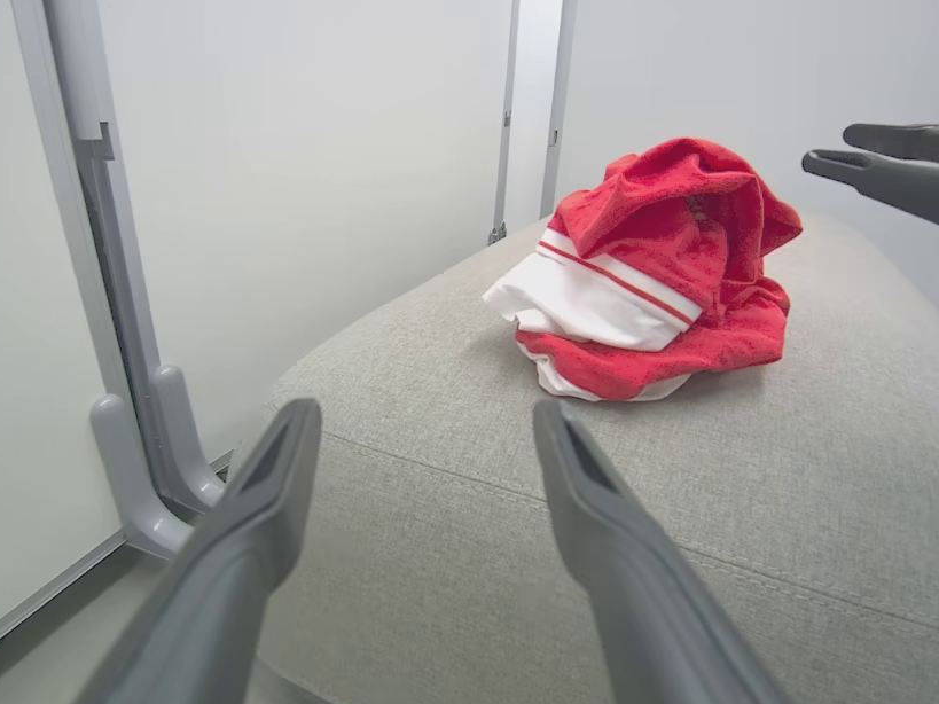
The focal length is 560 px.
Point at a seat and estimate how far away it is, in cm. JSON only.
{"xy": [800, 498], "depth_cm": 27.9}
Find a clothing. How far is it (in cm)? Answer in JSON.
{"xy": [660, 266], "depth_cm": 32.1}
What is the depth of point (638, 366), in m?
0.322
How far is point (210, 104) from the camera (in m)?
0.611
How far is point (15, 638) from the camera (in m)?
0.583
